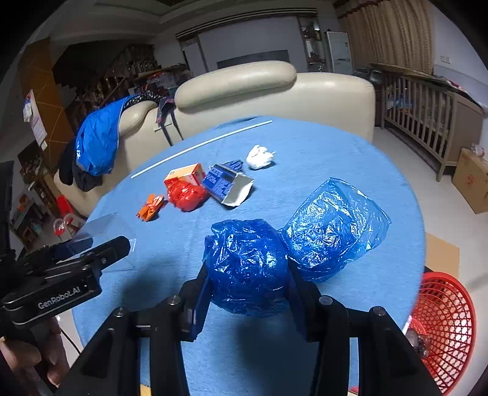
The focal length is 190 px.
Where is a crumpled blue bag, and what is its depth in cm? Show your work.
Pixel: (247, 265)
Edge pixels: (206, 269), (287, 267)
Size in pixels = sqrt((287 - 206)^2 + (269 - 267)^2) = 81 px
True size ≈ 4.6 cm
Depth = focal length * true size / size in pixels = 190 * 4.6 / 81 = 10.8 cm
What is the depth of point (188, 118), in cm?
71.5
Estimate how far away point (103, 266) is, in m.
0.105
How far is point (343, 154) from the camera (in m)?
0.382
